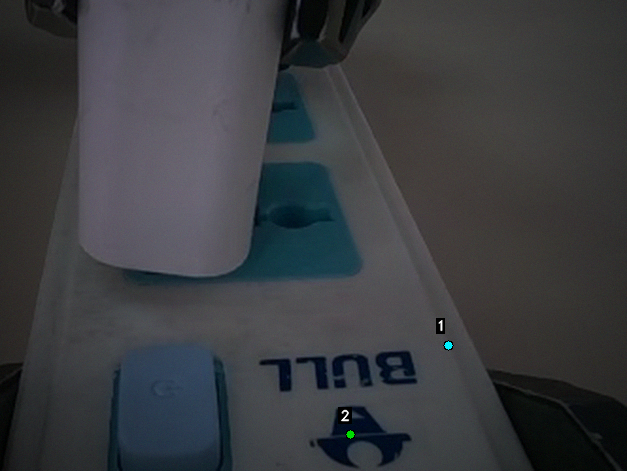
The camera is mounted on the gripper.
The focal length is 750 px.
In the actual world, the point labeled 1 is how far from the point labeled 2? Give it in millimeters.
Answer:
19 mm
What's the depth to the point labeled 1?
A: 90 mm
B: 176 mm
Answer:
A
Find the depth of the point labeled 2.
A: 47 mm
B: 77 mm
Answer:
B
